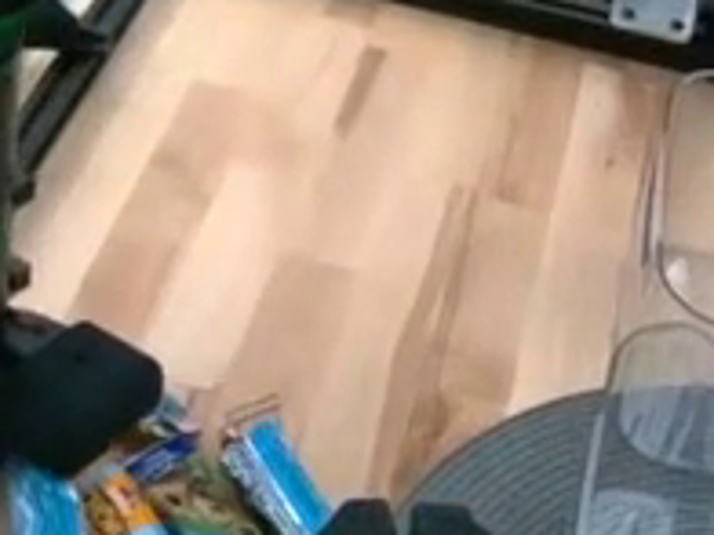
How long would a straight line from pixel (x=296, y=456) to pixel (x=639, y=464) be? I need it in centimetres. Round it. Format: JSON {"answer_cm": 16}
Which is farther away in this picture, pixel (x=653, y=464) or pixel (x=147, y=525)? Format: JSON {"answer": "pixel (x=653, y=464)"}
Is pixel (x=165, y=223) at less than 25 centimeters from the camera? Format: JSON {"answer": false}
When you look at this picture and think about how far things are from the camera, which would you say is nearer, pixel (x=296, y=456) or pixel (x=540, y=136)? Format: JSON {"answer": "pixel (x=296, y=456)"}
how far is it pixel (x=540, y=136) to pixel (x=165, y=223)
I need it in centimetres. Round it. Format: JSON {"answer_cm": 23}
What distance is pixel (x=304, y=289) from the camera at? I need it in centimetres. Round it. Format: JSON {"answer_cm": 60}
